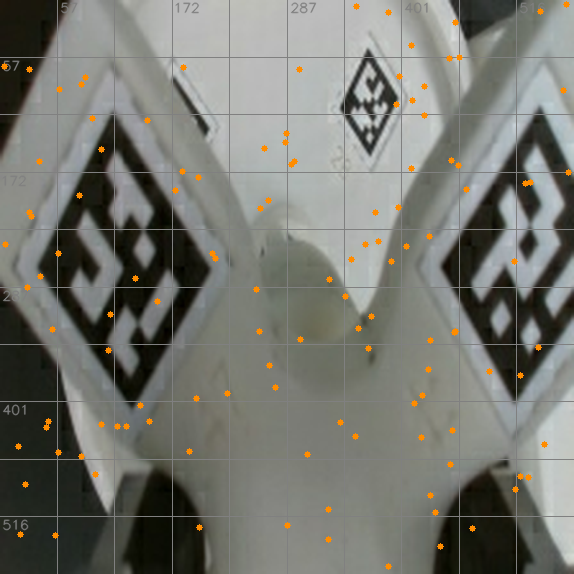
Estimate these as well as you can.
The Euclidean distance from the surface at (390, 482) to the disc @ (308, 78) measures 13.8 centimetres.
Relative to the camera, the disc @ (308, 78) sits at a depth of 18.9 centimetres.
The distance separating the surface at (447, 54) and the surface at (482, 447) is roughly 14.5 centimetres.
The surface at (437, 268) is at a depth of 6.2 centimetres.
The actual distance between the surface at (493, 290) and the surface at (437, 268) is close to 0.9 centimetres.
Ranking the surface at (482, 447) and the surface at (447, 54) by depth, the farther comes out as the surface at (447, 54).
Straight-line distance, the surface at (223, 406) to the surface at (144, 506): 1.9 centimetres.
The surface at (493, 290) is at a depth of 6.2 centimetres.
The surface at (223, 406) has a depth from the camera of 6.8 centimetres.
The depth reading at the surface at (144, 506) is 7.3 centimetres.
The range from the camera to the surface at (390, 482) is 7.2 centimetres.
